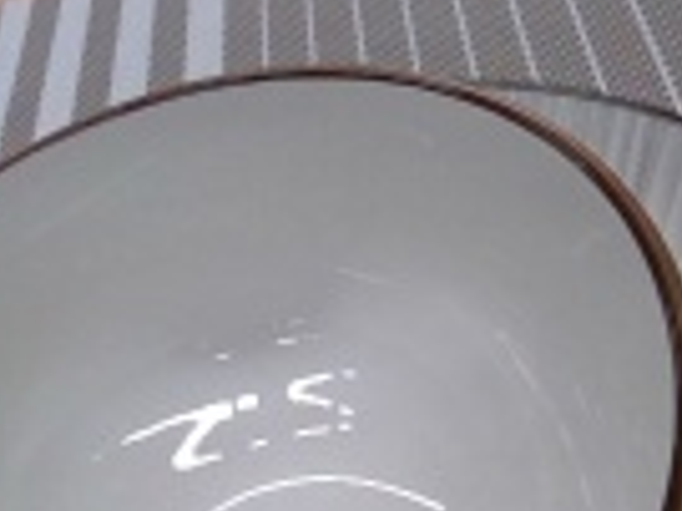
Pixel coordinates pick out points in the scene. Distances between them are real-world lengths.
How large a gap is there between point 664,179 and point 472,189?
0.059m

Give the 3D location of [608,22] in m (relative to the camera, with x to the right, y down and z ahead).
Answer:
(0.060, -0.052, 0.260)

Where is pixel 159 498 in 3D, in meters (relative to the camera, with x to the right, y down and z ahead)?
(-0.030, 0.041, 0.180)

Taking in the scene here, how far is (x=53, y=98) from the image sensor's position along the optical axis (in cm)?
31.4

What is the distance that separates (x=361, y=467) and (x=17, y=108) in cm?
18.1

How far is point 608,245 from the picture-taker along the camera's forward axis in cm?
12.0

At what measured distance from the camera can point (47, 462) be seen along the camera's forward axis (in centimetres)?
16.8

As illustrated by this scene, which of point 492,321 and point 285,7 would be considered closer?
point 492,321

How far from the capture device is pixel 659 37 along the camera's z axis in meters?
0.251

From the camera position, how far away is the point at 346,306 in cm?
16.4

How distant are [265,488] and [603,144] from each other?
0.083 metres

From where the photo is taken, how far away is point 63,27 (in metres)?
0.340

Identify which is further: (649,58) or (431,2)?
(431,2)

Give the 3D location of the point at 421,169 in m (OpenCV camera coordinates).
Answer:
(0.010, -0.011, 0.144)

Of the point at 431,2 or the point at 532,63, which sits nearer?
the point at 532,63

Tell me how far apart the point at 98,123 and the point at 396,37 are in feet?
0.457

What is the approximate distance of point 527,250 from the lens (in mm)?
138

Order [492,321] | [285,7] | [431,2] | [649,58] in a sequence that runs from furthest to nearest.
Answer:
1. [285,7]
2. [431,2]
3. [649,58]
4. [492,321]

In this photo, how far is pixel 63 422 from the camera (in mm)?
166

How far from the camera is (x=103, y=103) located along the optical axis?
0.998ft

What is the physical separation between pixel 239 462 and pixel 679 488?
0.105m

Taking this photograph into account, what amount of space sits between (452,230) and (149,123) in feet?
0.148

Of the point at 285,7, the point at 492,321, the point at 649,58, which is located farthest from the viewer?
the point at 285,7
